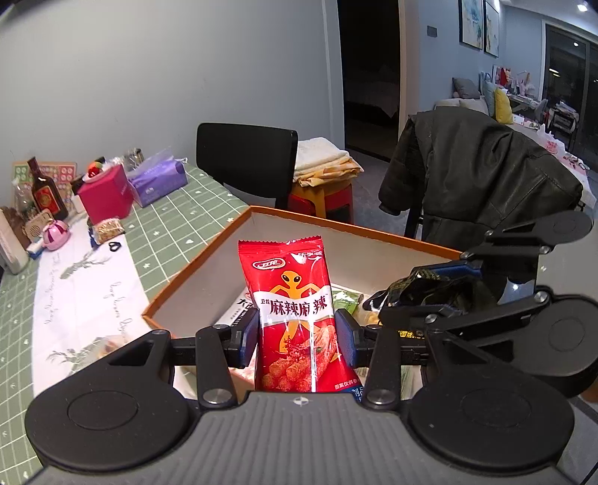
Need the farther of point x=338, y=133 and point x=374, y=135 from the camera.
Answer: point x=374, y=135
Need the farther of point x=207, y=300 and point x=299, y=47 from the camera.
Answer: point x=299, y=47
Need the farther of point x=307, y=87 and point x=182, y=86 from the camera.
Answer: point x=307, y=87
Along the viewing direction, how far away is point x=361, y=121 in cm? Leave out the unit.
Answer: 323.1
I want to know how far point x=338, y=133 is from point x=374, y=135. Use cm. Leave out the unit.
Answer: 171.1
